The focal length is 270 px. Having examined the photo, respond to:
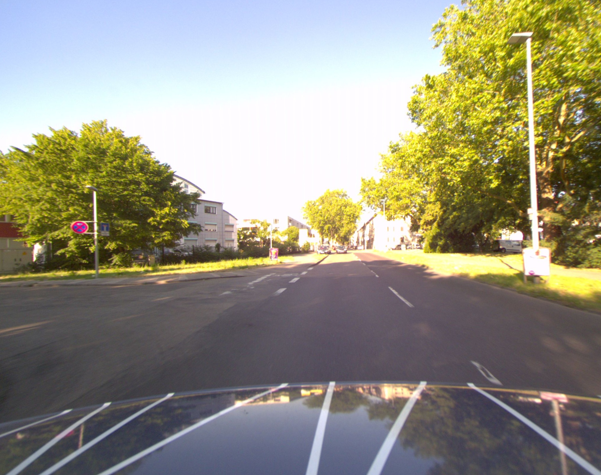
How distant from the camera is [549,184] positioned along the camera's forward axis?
677 inches

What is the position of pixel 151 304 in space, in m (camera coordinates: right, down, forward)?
(-4.54, 2.08, 8.93)

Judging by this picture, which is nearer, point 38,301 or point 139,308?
point 139,308

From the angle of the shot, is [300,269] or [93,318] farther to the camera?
[300,269]

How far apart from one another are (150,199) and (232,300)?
16158 mm

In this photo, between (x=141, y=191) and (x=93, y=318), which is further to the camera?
(x=141, y=191)

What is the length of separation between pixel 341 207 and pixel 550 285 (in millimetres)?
63808

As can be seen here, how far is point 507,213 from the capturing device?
20506 mm

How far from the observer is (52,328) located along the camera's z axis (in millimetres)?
6797

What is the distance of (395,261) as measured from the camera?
23.7 m

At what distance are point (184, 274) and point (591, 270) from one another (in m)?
20.9

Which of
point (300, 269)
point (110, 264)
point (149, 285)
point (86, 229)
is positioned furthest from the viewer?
point (110, 264)

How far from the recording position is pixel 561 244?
13423 millimetres

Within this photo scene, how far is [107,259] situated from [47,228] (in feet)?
13.9

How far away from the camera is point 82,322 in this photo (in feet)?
23.7

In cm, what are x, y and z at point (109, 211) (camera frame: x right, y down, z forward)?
(-1287, -174, 2034)

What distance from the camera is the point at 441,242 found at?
3281cm

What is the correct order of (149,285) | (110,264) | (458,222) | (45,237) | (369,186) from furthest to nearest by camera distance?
(369,186)
(458,222)
(110,264)
(45,237)
(149,285)

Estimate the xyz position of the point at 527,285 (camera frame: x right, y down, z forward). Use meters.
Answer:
(7.35, 1.54, 7.78)

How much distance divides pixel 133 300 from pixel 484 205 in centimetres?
2875

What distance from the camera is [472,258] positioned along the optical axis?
22.1 meters

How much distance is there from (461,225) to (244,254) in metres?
24.8

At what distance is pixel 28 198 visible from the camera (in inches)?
713
